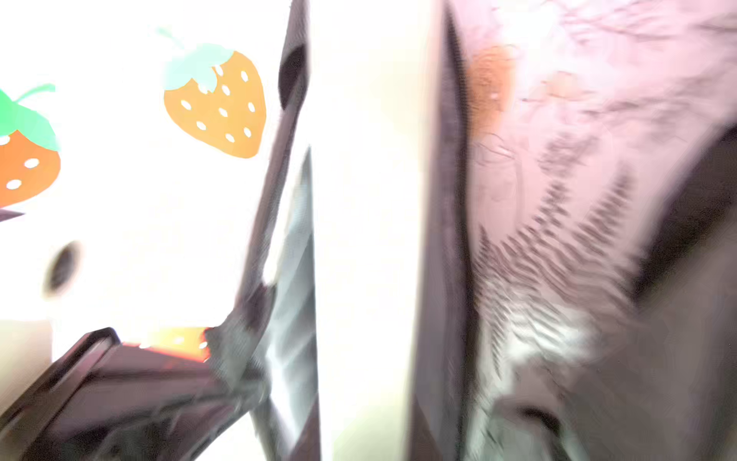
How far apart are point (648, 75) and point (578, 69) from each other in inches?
0.93

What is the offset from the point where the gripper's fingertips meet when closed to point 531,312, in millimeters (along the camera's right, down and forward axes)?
(80, -13, 28)

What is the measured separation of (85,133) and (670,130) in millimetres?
625

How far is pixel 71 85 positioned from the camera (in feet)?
1.264

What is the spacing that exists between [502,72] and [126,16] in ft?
1.839

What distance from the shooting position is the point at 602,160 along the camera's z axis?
0.323 feet

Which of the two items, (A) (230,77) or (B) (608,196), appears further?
(A) (230,77)

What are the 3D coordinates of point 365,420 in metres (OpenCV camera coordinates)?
(0.000, 0.037, 0.054)

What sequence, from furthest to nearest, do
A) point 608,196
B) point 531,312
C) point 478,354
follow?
point 478,354 > point 531,312 > point 608,196

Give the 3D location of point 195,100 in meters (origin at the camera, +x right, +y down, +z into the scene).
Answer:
(-0.293, -0.205, 0.451)

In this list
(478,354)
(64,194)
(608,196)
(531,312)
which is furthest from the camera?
(64,194)

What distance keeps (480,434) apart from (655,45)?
179 mm

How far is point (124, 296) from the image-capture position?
447 mm

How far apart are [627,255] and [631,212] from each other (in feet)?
0.047

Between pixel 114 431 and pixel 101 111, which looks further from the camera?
pixel 101 111

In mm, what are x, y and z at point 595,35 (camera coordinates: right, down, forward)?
(90, -69, 100)

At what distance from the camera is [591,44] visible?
0.101 m

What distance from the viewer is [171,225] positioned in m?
0.462

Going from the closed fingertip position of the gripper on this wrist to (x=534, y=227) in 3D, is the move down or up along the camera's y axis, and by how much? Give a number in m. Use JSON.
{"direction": "up", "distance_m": 0.051}

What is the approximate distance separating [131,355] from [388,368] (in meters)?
0.129

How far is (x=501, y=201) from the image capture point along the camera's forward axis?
0.138 metres

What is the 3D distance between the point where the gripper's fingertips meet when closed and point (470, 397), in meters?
0.096

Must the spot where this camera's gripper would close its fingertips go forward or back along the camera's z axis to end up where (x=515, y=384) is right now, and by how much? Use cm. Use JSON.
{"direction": "forward", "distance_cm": 3.5}

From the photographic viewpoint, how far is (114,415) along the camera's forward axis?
10.1 centimetres

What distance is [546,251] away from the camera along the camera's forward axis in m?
0.117

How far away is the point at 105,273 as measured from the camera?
0.432 meters

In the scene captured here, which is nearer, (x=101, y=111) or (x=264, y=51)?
(x=101, y=111)
